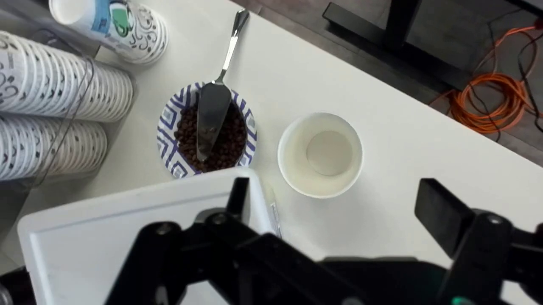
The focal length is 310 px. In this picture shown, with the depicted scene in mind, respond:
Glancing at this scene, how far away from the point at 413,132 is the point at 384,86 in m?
0.070

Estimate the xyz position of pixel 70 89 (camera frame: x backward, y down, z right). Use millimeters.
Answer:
(-392, -82, -256)

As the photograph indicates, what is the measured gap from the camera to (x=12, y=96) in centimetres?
33.9

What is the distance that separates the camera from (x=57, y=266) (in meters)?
0.392

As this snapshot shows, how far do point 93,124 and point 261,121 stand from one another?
0.272 metres

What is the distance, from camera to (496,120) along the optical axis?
42.81 inches

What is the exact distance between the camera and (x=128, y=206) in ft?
1.173

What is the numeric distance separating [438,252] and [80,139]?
0.518m

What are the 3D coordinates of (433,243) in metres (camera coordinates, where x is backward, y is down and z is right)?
(-0.387, 0.112, 0.198)

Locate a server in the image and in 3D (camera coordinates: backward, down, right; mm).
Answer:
[212,114], at (-419, -53, -82)

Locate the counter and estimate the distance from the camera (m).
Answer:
(407,144), 0.394 m

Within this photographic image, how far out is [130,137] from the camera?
50.7cm

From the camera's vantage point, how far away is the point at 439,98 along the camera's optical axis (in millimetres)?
1133

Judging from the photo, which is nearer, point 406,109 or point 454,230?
point 454,230

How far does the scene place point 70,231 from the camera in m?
0.383

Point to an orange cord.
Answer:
(484, 123)

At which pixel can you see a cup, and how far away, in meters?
(320, 161), 0.417 meters

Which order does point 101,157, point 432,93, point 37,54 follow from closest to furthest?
point 37,54
point 101,157
point 432,93

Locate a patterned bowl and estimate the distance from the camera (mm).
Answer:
(167, 120), 451 mm

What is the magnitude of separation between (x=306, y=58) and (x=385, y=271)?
374 millimetres

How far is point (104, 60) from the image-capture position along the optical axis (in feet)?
1.695

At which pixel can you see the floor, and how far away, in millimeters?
[296,19], 1273 millimeters

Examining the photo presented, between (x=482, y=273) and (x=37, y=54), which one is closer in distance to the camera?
(x=482, y=273)
